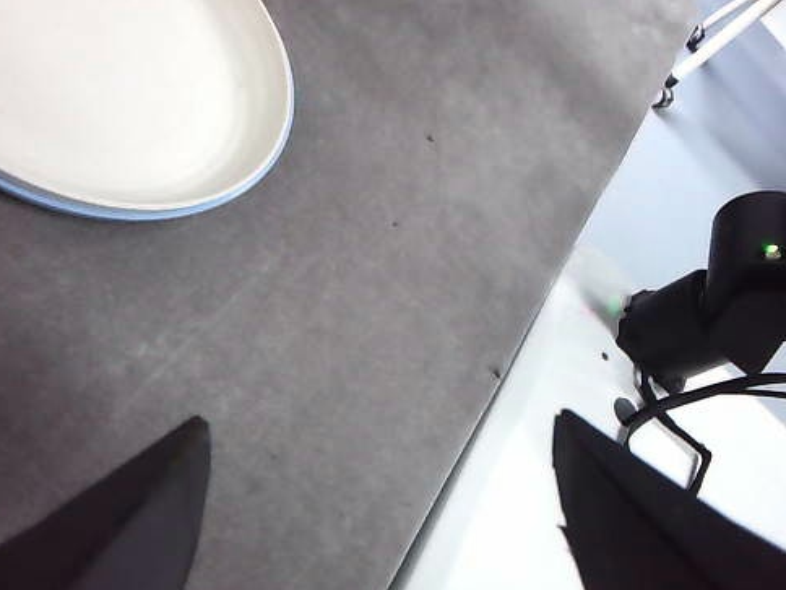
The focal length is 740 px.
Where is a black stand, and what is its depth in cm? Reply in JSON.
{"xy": [762, 298], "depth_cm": 38.8}
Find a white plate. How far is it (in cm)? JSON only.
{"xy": [57, 38], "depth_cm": 36.1}
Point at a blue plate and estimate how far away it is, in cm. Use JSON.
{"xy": [280, 147], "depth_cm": 38.6}
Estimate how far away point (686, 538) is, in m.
0.081
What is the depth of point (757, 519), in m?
0.501
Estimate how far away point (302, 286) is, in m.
0.385
